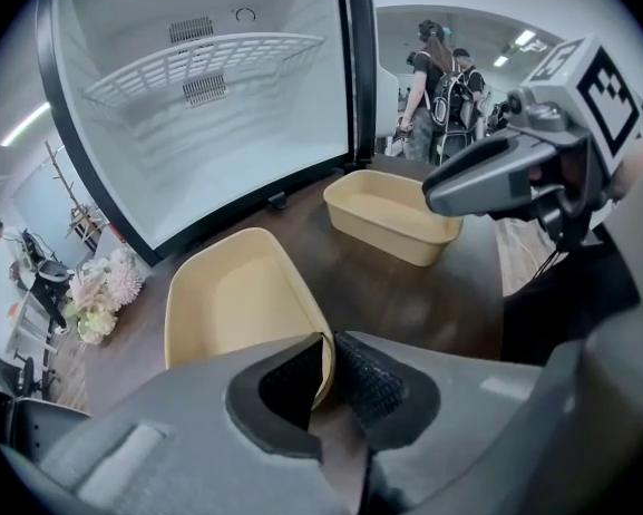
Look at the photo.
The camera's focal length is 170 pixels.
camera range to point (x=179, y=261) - 22.6 centimetres
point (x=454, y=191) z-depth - 9.6 centimetres
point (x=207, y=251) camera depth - 15.9 centimetres
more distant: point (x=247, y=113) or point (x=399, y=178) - point (x=247, y=113)
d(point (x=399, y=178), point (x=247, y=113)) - 38.0 centimetres
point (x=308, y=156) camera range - 28.7 centimetres
